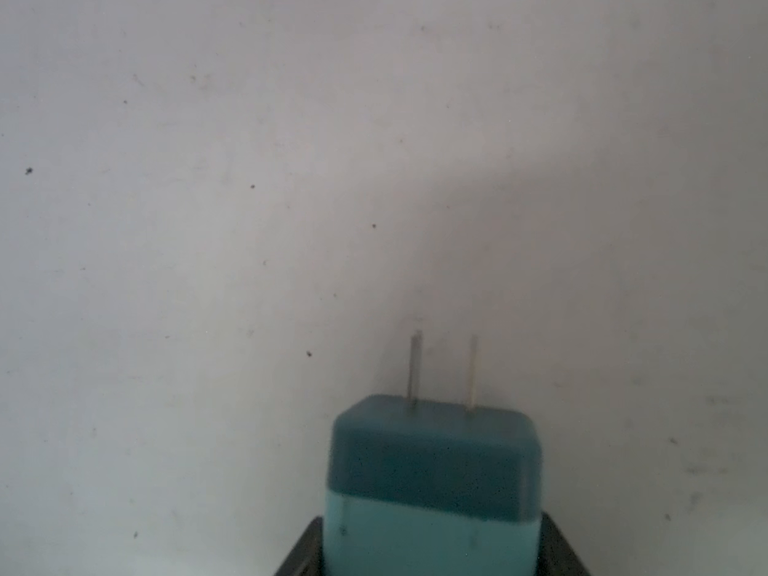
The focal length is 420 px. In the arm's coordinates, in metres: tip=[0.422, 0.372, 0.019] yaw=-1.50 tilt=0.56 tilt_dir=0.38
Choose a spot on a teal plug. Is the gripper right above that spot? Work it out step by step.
Teal plug: at (433, 466)
Where the gripper would land: (426, 535)
Offset right in the image ≈ 0.005 m
Offset up in the image ≈ 0.021 m
Image right, in the arm's axes = (cos(yaw), sin(yaw)) = (cos(-1.50), sin(-1.50)) = (0.071, -0.997)
Image up, in the arm's axes = (-sin(yaw), cos(yaw)) = (0.997, 0.071)
Move = offset right × image right + offset up × image up = 0.005 × (0.071, -0.997) + 0.021 × (0.997, 0.071) = (0.021, -0.003) m
Target = tip + move = (0.422, 0.372) + (0.021, -0.003) = (0.443, 0.369) m
Length of the move = √(0.021² + (-0.003)²) = 0.021 m
Lined up (within 0.02 m)? 0.021 ≥ 0.02, so no
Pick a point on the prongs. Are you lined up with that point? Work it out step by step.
Prongs: at (415, 370)
Where the gripper would land: (426, 535)
Offset right in the image ≈ -0.004 m
Offset up in the image ≈ 0.034 m
Image right, in the arm's axes = (cos(yaw), sin(yaw)) = (cos(-1.50), sin(-1.50)) = (0.071, -0.997)
Image up, in the arm's axes = (-sin(yaw), cos(yaw)) = (0.997, 0.071)
Move = offset right × image right + offset up × image up = -0.004 × (0.071, -0.997) + 0.034 × (0.997, 0.071) = (0.034, 0.006) m
Target = tip + move = (0.422, 0.372) + (0.034, 0.006) = (0.456, 0.378) m
Length of the move = √(0.034² + 0.006²) = 0.035 m
Lined up (within 0.02 m)? 0.035 ≥ 0.02, so no
